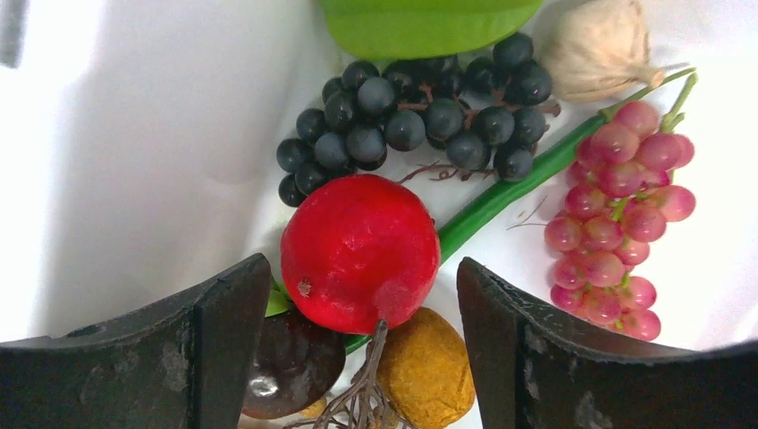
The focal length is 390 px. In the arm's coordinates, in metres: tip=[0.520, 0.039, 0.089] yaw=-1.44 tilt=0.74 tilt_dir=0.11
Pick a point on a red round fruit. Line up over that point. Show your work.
Red round fruit: pixel (357, 250)
Where the gripper would land: (362, 257)
Error right in the image ≈ -0.002 m
Error up in the image ≈ 0.003 m
Image right, in the arm's axes = (cos(yaw), sin(yaw)) = (cos(-1.44), sin(-1.44)) = (0.130, -0.991)
Image up, in the arm's axes = (-sin(yaw), cos(yaw)) = (0.991, 0.130)
Move = error right · image right + error up · image up = -0.002 · (0.130, -0.991) + 0.003 · (0.991, 0.130) = (0.003, 0.002) m
Target = tip + move = (0.520, 0.039) + (0.003, 0.002) = (0.523, 0.041) m
Distance to move = √(0.003² + 0.002²) = 0.004 m
Lined up before the move (within 0.02 m)? 0.004 < 0.02, so yes
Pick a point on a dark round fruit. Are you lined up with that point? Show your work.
Dark round fruit: pixel (290, 362)
Where the gripper would land: (362, 257)
Error right in the image ≈ -0.033 m
Error up in the image ≈ -0.055 m
Image right, in the arm's axes = (cos(yaw), sin(yaw)) = (cos(-1.44), sin(-1.44)) = (0.130, -0.991)
Image up, in the arm's axes = (-sin(yaw), cos(yaw)) = (0.991, 0.130)
Move = error right · image right + error up · image up = -0.033 · (0.130, -0.991) + (-0.055) · (0.991, 0.130) = (-0.059, 0.026) m
Target = tip + move = (0.520, 0.039) + (-0.059, 0.026) = (0.461, 0.065) m
Distance to move = √((-0.059)² + 0.026²) = 0.064 m
Lined up (within 0.02 m)? 0.064 ≥ 0.02, so no
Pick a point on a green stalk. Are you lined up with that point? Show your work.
Green stalk: pixel (501, 197)
Where the gripper would land: (362, 257)
Error right in the image ≈ 0.073 m
Error up in the image ≈ 0.020 m
Image right, in the arm's axes = (cos(yaw), sin(yaw)) = (cos(-1.44), sin(-1.44)) = (0.130, -0.991)
Image up, in the arm's axes = (-sin(yaw), cos(yaw)) = (0.991, 0.130)
Move = error right · image right + error up · image up = 0.073 · (0.130, -0.991) + 0.020 · (0.991, 0.130) = (0.029, -0.070) m
Target = tip + move = (0.520, 0.039) + (0.029, -0.070) = (0.549, -0.031) m
Distance to move = √(0.029² + (-0.070)²) = 0.076 m
Lined up (within 0.02 m)? 0.076 ≥ 0.02, so no
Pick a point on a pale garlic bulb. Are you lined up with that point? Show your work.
Pale garlic bulb: pixel (599, 45)
Where the gripper would land: (362, 257)
Error right in the image ≈ 0.104 m
Error up in the image ≈ 0.091 m
Image right, in the arm's axes = (cos(yaw), sin(yaw)) = (cos(-1.44), sin(-1.44)) = (0.130, -0.991)
Image up, in the arm's axes = (-sin(yaw), cos(yaw)) = (0.991, 0.130)
Move = error right · image right + error up · image up = 0.104 · (0.130, -0.991) + 0.091 · (0.991, 0.130) = (0.104, -0.091) m
Target = tip + move = (0.520, 0.039) + (0.104, -0.091) = (0.624, -0.052) m
Distance to move = √(0.104² + (-0.091)²) = 0.138 m
Lined up (within 0.02 m)? 0.138 ≥ 0.02, so no
